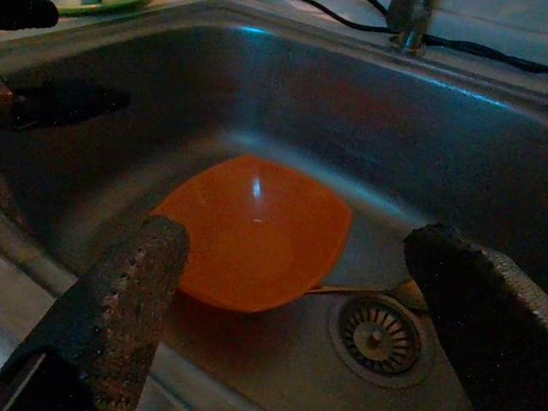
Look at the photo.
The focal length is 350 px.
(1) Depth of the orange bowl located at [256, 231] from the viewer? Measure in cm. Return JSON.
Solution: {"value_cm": 38.4}
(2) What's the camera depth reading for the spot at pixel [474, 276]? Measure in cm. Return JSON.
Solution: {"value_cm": 7.3}
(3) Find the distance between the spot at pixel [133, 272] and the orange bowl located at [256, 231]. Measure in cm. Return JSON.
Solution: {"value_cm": 31.8}
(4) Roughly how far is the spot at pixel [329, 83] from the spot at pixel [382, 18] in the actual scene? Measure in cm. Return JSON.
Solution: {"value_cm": 10.7}
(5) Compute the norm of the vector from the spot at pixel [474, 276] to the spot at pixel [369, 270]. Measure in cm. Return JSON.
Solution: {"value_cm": 32.5}
